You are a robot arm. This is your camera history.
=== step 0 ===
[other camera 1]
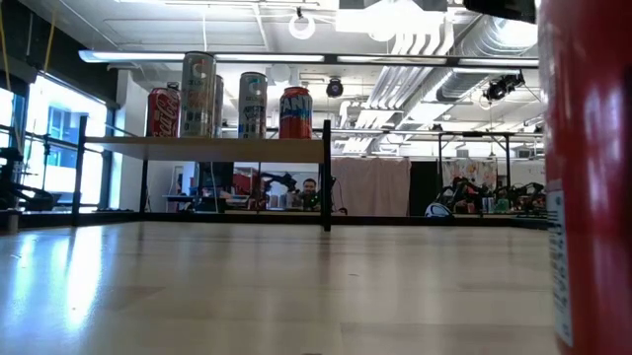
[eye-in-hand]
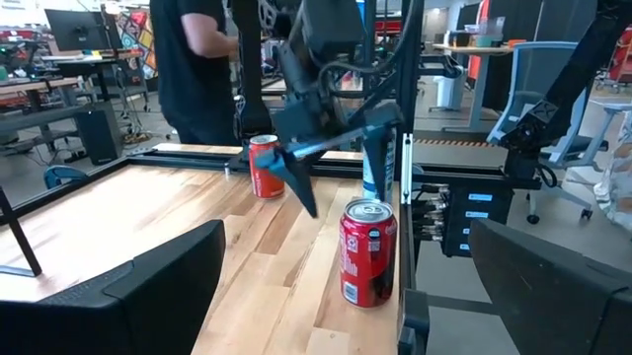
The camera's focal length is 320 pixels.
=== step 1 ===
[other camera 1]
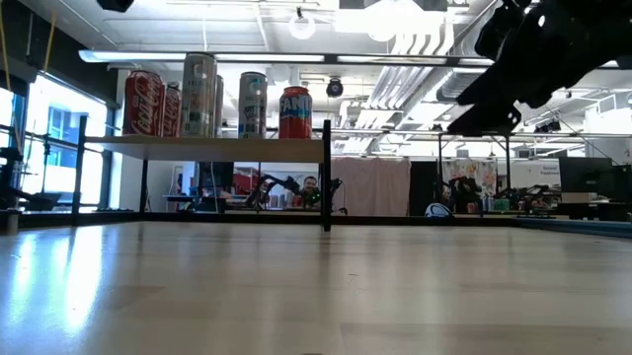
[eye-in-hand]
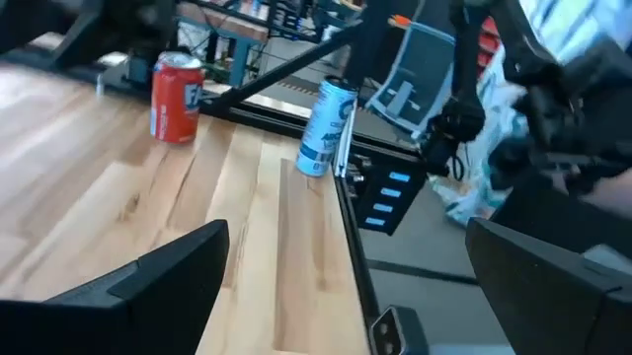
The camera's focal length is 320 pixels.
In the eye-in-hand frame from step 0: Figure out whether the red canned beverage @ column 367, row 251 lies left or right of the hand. That's right.
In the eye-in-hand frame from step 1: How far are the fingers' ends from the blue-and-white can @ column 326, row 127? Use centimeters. 39.7 cm, roughly.
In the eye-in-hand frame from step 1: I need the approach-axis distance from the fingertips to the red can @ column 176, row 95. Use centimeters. Around 35.6 cm forward.
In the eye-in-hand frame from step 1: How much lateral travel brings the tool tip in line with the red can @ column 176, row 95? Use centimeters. For the red can @ column 176, row 95: 20.7 cm to the left.
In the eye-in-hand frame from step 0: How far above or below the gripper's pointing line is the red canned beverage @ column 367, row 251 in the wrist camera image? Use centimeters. Looks like 14.0 cm down.
